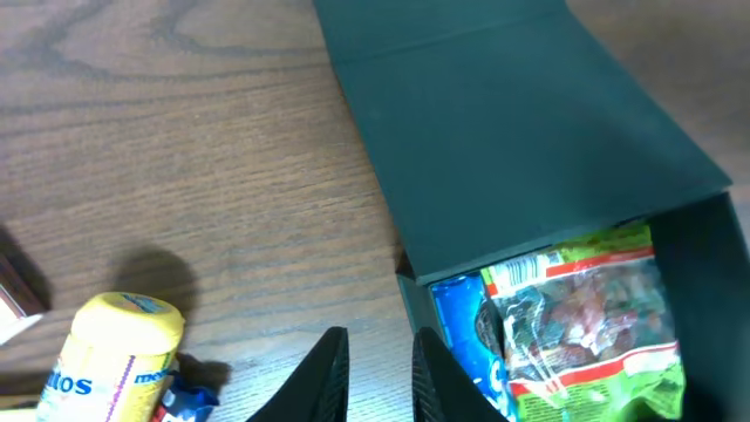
If the lid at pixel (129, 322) is nudged a bit to the left in the camera view, does the horizontal gap between it and the green packet at pixel (577, 293) shrink?
=> No.
Sliding the green packet at pixel (577, 293) toward the lid? Push it left or right, as the camera sees it?
=> Left.
